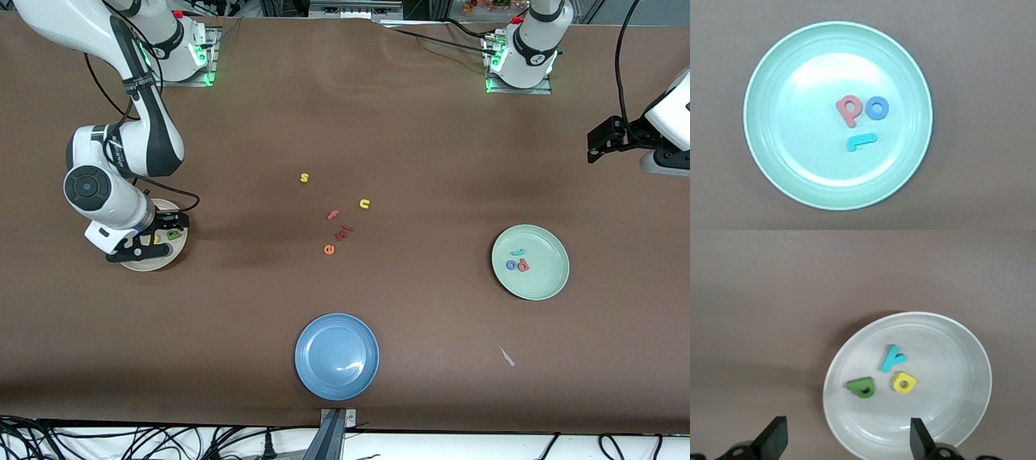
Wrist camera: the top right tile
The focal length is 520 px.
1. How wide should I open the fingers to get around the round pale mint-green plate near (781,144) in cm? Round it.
About 20 cm
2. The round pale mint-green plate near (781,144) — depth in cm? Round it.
About 56 cm
